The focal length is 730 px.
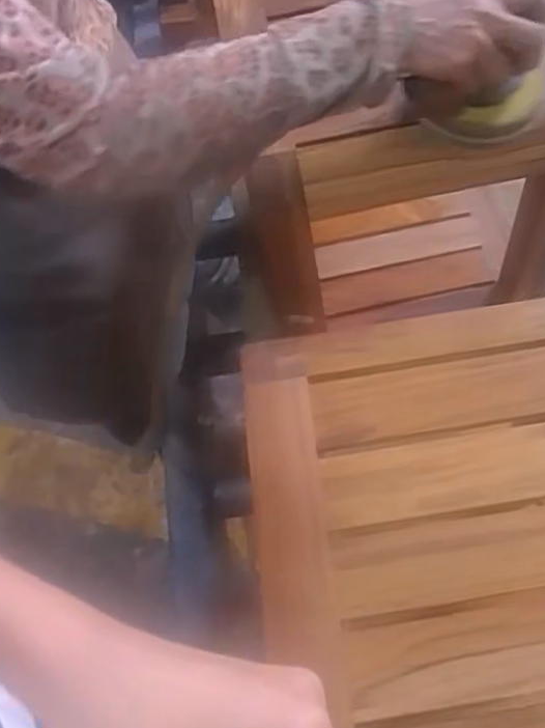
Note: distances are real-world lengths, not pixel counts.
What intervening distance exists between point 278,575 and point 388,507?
0.08 meters

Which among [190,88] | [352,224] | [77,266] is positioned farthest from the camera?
[352,224]

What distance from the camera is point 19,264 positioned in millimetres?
646

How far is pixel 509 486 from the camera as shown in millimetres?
462

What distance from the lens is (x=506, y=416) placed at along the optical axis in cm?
48.0

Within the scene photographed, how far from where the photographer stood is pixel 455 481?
47.1cm

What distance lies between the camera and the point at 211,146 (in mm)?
470

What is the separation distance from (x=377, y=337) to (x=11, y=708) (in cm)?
30.0

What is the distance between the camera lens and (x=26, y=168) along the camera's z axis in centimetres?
43.6

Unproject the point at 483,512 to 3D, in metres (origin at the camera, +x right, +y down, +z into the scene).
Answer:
(0.131, 0.091, 0.461)

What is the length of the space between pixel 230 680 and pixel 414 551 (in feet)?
0.70

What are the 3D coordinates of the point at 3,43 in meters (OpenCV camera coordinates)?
(-0.142, -0.170, 0.385)

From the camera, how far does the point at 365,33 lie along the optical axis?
1.531 ft

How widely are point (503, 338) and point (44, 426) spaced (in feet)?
3.86

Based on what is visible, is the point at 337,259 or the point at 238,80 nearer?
the point at 238,80

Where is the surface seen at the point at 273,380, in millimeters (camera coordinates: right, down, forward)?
(1, 10, 511)

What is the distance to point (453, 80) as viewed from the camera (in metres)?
0.51

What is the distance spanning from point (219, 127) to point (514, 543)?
31.7 cm

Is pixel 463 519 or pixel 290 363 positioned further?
pixel 290 363

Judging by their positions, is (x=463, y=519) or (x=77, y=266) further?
(x=77, y=266)

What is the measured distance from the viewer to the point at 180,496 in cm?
101.3

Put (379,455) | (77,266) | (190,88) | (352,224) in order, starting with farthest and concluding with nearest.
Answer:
(352,224)
(77,266)
(379,455)
(190,88)

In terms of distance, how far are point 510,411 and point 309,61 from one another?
0.27 metres
